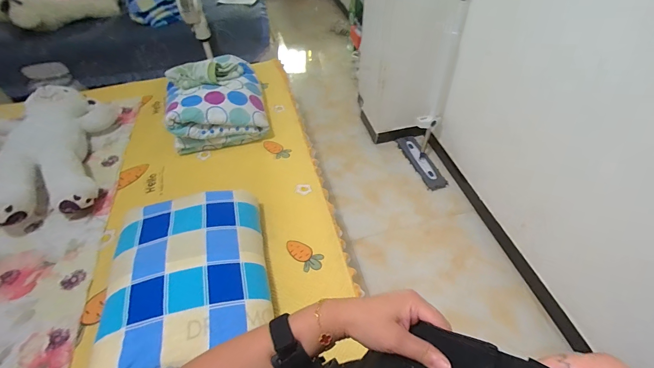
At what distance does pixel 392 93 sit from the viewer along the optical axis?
187.3 centimetres

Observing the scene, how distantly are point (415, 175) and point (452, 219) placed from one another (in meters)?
0.35

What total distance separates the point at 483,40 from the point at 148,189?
171.3 centimetres

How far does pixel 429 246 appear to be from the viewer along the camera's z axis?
4.955 ft

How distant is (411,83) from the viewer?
1.79 metres

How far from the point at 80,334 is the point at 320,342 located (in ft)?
3.35

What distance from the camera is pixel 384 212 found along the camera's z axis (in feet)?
5.28

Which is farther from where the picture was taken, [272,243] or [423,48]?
[423,48]

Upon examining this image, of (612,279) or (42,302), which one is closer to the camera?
(42,302)

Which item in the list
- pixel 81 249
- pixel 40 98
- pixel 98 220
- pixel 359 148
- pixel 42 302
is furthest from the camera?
pixel 359 148

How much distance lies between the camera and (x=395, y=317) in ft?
1.05

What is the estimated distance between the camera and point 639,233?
1.10 meters

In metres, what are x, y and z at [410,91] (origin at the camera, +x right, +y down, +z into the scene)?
(0.495, -0.550, 1.825)

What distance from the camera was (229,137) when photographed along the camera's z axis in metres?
1.41

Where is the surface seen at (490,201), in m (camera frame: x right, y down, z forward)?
(0.874, 0.095, 1.640)

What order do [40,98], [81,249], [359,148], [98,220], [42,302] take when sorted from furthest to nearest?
[359,148], [40,98], [98,220], [81,249], [42,302]

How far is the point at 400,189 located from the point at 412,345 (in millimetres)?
1652

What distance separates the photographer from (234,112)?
1.34 meters

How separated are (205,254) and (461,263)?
1.16 meters

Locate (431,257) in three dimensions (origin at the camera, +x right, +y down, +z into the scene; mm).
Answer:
(512, 360, 1496)

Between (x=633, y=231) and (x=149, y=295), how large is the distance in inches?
64.26

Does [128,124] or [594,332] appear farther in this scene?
[128,124]

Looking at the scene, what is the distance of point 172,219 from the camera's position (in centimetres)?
100.9
